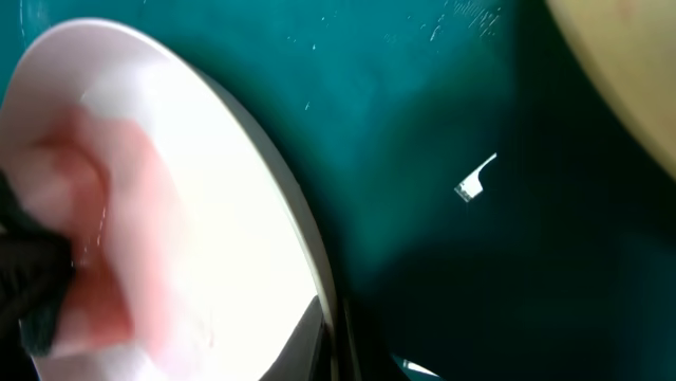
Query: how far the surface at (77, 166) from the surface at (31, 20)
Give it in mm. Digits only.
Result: 74
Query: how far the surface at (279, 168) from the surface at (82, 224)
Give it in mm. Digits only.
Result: 110
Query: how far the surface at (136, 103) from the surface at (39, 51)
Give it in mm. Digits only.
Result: 39
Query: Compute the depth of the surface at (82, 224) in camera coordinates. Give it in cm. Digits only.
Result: 14.8
